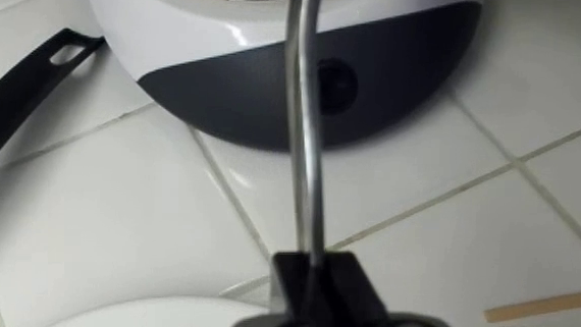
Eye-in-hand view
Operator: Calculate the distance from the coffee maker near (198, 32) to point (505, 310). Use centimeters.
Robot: 16.5cm
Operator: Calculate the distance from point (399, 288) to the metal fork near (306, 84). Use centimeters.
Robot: 14.3cm
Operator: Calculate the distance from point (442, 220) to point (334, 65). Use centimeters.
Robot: 7.7cm
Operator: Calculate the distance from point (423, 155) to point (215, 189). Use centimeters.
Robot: 9.1cm
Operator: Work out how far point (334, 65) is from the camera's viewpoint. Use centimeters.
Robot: 31.7cm
